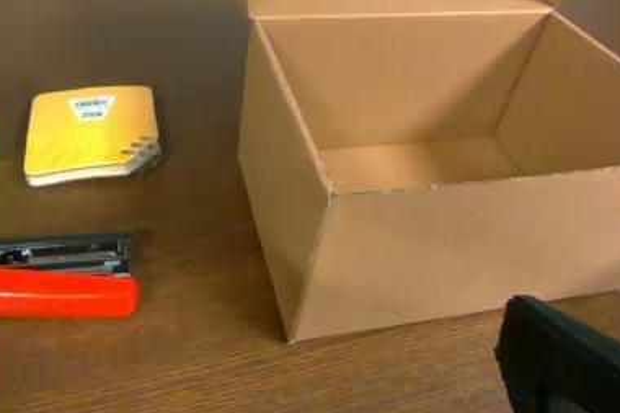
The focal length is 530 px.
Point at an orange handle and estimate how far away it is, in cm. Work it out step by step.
Pixel: (13, 293)
Endpoints: (19, 317), (23, 269)
Span in pixels = sqrt((23 - 19)^2 + (317 - 269)^2) = 48 px
True span: about 2.1 cm
Depth = focal length * true span / span in pixels = 530 * 2.1 / 48 = 23.2 cm
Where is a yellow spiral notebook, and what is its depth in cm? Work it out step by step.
Pixel: (93, 124)
Endpoints: (26, 141), (155, 125)
Span in pixels = sqrt((155 - 26)^2 + (141 - 125)^2) = 130 px
True span: about 7.8 cm
Depth = focal length * true span / span in pixels = 530 * 7.8 / 130 = 31.8 cm
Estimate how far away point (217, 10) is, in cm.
49.1
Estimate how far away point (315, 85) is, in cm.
31.9
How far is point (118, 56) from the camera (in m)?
0.422
